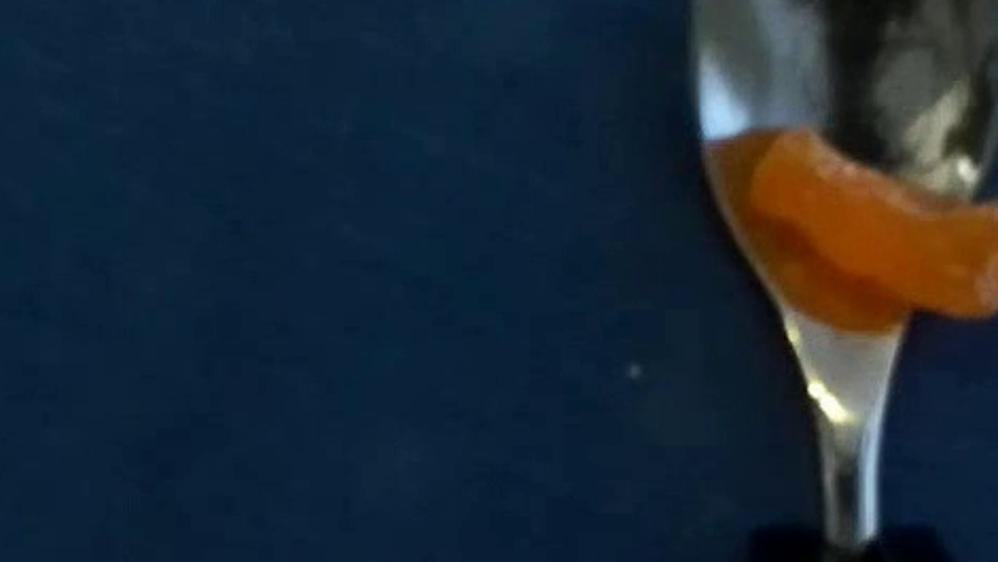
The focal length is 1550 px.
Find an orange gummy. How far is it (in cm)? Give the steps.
Pixel: (946, 255)
Opposite edges: (877, 291), (910, 184)
Size in the image = √((910 − 877)² + (291 − 184)²) = 112 px
True size ≈ 1.2 cm
Distance from the camera = focal length × true size / size in the image = 1550 × 1.2 / 112 = 16.6 cm
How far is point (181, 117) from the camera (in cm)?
17.1
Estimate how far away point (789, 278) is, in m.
0.17
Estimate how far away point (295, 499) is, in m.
0.18
